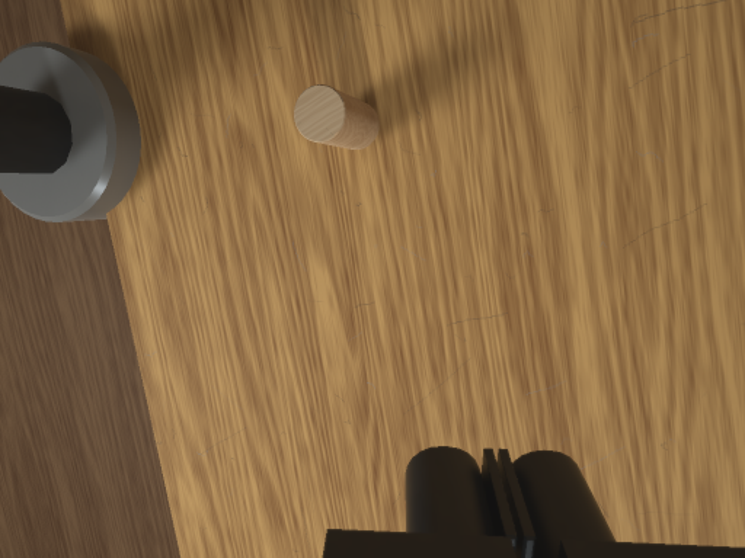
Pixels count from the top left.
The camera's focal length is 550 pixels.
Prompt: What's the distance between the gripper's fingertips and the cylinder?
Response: It's 14.7cm.

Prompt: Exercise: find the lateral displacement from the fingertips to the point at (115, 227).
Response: Roughly 17.0cm left.

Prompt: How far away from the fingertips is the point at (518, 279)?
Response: About 14.5cm from the point at (518, 279).

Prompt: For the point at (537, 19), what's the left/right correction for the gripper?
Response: About 3.7cm right.

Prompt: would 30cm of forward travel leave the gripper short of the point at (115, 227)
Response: No.

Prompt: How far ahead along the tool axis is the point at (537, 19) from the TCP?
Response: About 15.5cm, forward only.

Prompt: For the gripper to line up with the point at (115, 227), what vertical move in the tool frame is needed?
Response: About 0.2cm up.

